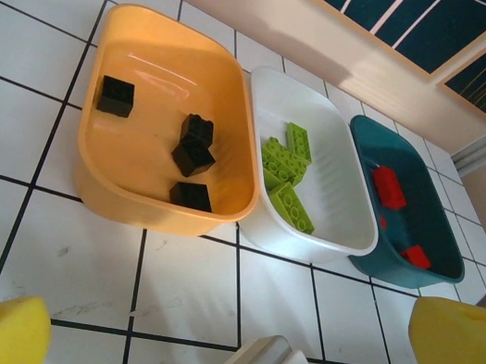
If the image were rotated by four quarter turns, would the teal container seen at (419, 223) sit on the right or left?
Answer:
right
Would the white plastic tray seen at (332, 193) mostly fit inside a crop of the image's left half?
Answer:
no
